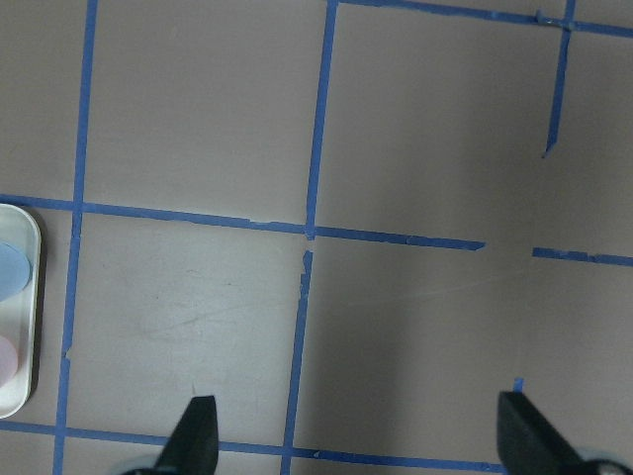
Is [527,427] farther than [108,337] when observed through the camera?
No

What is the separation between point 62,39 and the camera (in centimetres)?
46.4

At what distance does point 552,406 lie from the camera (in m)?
0.498

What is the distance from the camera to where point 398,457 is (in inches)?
19.57

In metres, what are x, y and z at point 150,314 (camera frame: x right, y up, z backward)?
(-0.177, -0.079, -0.482)

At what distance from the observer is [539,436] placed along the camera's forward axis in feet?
0.386

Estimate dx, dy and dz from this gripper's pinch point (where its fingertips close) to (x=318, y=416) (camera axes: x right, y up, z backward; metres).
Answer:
(-0.013, -0.132, -0.332)

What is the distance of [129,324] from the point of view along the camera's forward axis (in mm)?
482

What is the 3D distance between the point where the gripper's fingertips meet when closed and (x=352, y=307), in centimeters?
32.7

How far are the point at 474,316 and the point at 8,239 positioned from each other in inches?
19.39

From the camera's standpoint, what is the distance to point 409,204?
482mm

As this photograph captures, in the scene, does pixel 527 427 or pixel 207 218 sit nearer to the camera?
pixel 527 427

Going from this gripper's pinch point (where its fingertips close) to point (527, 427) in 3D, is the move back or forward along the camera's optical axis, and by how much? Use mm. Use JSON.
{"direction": "back", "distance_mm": 36}

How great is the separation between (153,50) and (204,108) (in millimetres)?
76

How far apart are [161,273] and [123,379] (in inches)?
4.74

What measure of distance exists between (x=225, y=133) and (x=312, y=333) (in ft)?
0.751

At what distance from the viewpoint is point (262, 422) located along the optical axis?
1.612ft

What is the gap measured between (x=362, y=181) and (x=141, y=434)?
0.357 m

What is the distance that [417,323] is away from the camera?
0.489 meters

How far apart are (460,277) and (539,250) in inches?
3.50

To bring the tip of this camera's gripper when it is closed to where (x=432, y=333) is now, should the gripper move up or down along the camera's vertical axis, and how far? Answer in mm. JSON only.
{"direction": "down", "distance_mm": 44}

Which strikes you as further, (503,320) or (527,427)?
(503,320)

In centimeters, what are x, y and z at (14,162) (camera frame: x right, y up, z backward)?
(-31.3, 7.9, -46.9)

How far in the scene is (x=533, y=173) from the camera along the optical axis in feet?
1.586

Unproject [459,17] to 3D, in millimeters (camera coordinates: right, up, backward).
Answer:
(145, 229, -472)
